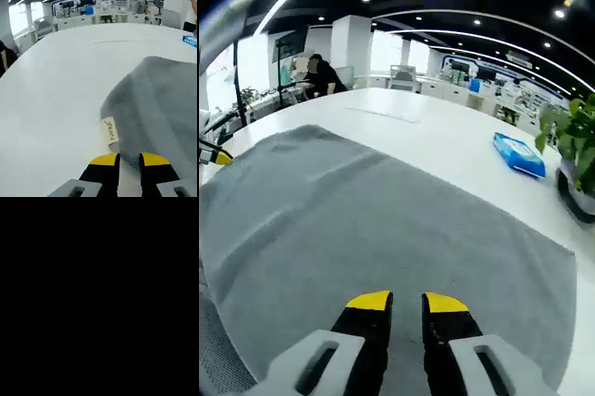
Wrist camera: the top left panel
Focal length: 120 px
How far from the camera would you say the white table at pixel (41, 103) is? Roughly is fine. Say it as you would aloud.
Twenty-three centimetres
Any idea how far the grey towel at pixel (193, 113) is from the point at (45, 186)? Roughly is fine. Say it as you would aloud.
Twenty-seven centimetres
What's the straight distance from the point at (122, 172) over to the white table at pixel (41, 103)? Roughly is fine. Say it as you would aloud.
Twenty-one centimetres
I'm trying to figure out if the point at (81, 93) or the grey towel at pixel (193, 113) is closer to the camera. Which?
The grey towel at pixel (193, 113)
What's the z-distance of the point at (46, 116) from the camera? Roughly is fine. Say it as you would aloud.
Twenty centimetres
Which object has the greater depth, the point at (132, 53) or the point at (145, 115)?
The point at (132, 53)
